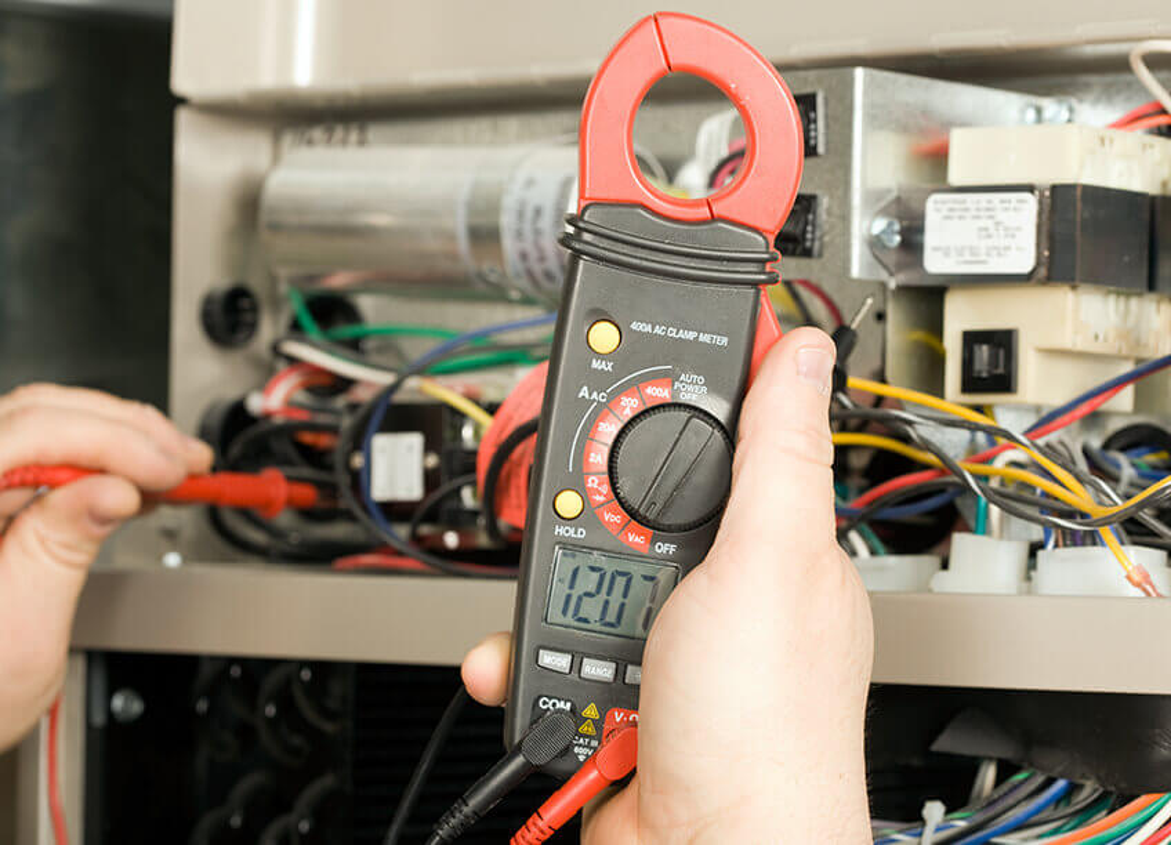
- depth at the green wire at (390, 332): 0.79 meters
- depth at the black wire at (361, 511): 0.70 meters
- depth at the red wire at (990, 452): 0.62 meters
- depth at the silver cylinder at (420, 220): 0.75 meters
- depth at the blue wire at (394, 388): 0.70 meters
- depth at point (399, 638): 0.63 meters
